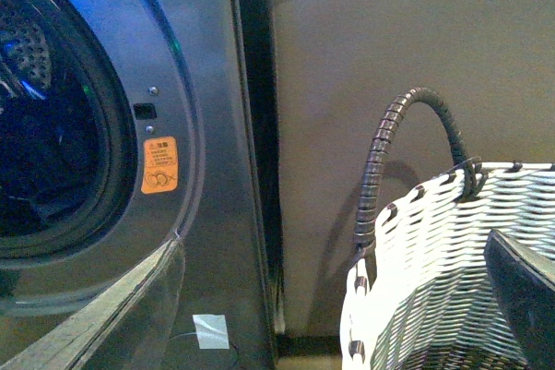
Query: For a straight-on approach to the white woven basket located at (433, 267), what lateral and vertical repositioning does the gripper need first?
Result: 12.5 cm right and 19.7 cm down
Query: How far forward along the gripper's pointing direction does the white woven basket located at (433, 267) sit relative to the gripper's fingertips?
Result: 17.8 cm
